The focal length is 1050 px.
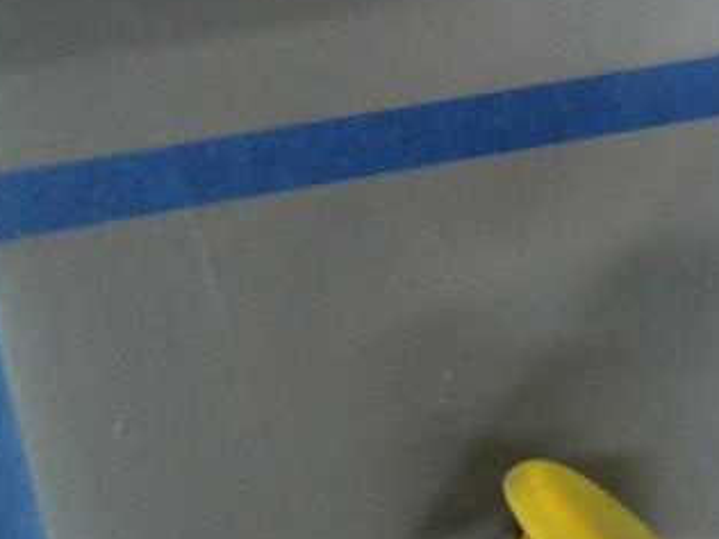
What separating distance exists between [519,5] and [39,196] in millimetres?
80

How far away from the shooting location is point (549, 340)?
0.573 ft

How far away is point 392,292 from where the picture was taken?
172 mm

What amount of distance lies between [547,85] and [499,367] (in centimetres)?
4.7

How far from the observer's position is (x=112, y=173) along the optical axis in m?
0.167

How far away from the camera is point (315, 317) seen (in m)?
0.172

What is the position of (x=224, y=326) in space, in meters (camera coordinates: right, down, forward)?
(-0.021, 0.009, 0.172)

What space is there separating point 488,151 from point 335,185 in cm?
2.5

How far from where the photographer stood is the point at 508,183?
0.557ft

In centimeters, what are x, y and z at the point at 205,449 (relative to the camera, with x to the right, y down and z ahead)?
(-2.4, 2.9, 17.5)

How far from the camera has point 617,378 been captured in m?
0.176

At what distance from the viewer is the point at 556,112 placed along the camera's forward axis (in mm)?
168

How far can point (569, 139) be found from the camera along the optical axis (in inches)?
6.65

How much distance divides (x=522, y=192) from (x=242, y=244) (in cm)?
4.5

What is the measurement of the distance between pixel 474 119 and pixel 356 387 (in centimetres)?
4.8

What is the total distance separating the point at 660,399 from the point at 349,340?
0.179 ft

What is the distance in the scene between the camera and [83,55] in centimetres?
16.4

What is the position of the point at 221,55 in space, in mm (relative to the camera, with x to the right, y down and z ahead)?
(-21, -33, 165)
